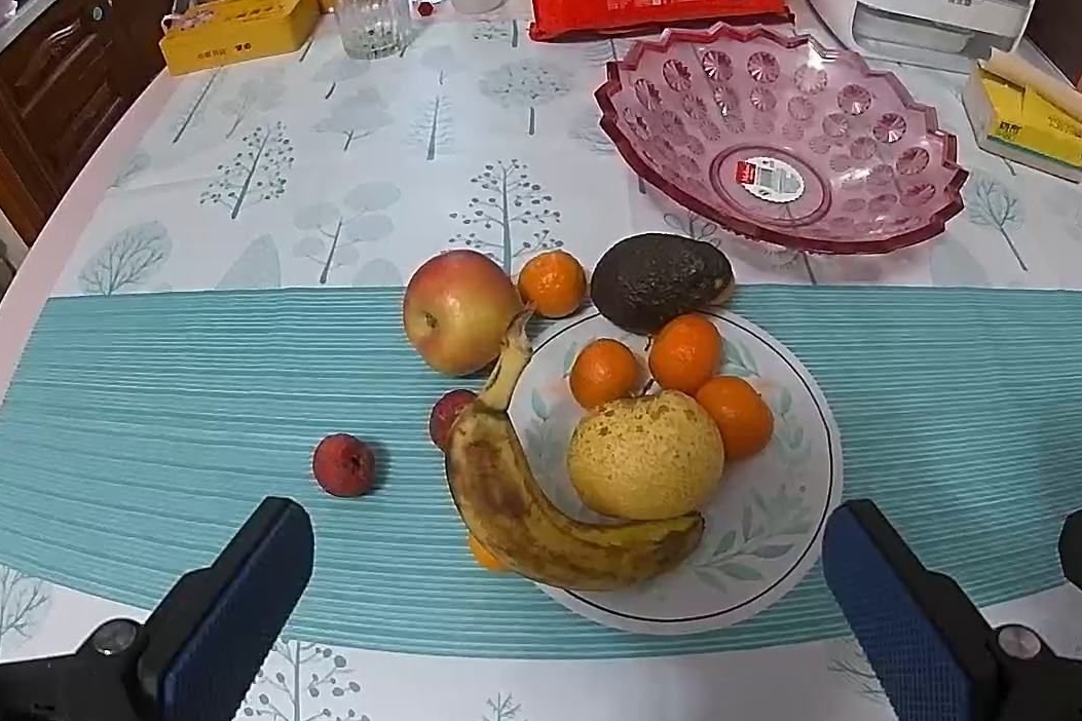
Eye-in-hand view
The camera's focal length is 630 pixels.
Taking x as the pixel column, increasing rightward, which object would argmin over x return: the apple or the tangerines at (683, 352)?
the apple
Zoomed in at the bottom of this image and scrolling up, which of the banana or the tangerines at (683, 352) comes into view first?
the banana
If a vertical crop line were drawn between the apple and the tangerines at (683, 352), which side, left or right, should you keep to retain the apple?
left
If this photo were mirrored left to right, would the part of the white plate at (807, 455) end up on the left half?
yes
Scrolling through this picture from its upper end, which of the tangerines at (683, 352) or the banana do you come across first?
the tangerines
